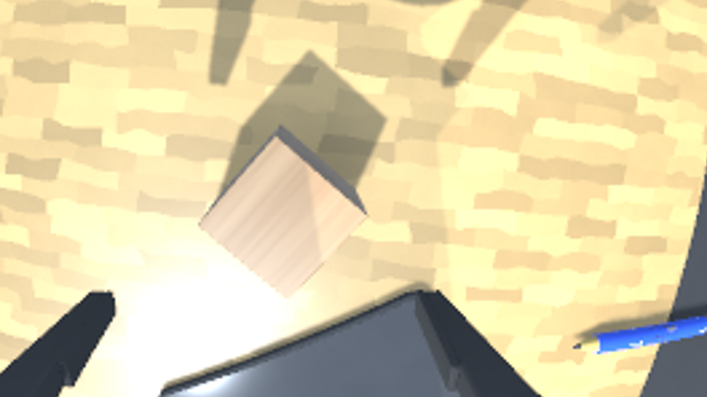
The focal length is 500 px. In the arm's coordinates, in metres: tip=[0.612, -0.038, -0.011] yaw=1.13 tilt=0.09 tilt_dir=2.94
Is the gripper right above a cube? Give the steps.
Cube: pixel (285, 213)
Spot straight below the gripper: (271, 254)
Error right in the image ≈ 0.006 m
Error up in the image ≈ 0.016 m
Image right, in the arm's axes = (cos(yaw), sin(yaw)) = (cos(1.13), sin(1.13)) = (0.427, 0.904)
Image up, in the arm's axes = (-sin(yaw), cos(yaw)) = (-0.904, 0.427)
Move = error right · image right + error up · image up = 0.006 · (0.427, 0.904) + 0.016 · (-0.904, 0.427) = (-0.012, 0.012) m
New position = tip + move = (0.612, -0.038) + (-0.012, 0.012) = (0.600, -0.026) m
Distance to move = √((-0.012)² + 0.012²) = 0.017 m
Lined up (within 0.02 m)? 0.017 < 0.02, so yes
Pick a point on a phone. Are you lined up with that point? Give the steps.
Phone: pixel (309, 395)
Spot straight below the gripper: (271, 254)
Error right in the image ≈ 0.015 m
Error up in the image ≈ -0.095 m
Image right, in the arm's axes = (cos(yaw), sin(yaw)) = (cos(1.13), sin(1.13)) = (0.427, 0.904)
Image up, in the arm's axes = (-sin(yaw), cos(yaw)) = (-0.904, 0.427)
Move = error right · image right + error up · image up = 0.015 · (0.427, 0.904) + (-0.095) · (-0.904, 0.427) = (0.092, -0.027) m
New position = tip + move = (0.612, -0.038) + (0.092, -0.027) = (0.704, -0.065) m
Distance to move = √(0.092² + (-0.027)²) = 0.096 m
Lined up (within 0.02 m)? 0.096 ≥ 0.02, so no
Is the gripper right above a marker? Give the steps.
Marker: pixel (649, 333)
Spot straight below the gripper: (271, 254)
Error right in the image ≈ 0.219 m
Error up in the image ≈ -0.080 m
Image right, in the arm's axes = (cos(yaw), sin(yaw)) = (cos(1.13), sin(1.13)) = (0.427, 0.904)
Image up, in the arm's axes = (-sin(yaw), cos(yaw)) = (-0.904, 0.427)
Move = error right · image right + error up · image up = 0.219 · (0.427, 0.904) + (-0.080) · (-0.904, 0.427) = (0.166, 0.164) m
New position = tip + move = (0.612, -0.038) + (0.166, 0.164) = (0.778, 0.126) m
Distance to move = √(0.166² + 0.164²) = 0.233 m
Lined up (within 0.02 m)? 0.233 ≥ 0.02, so no
